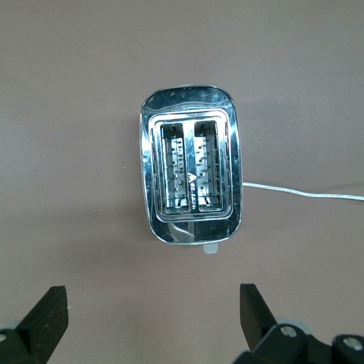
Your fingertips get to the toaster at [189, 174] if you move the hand 4.0 centimetres right, 4.0 centimetres up and 29.9 centimetres forward.
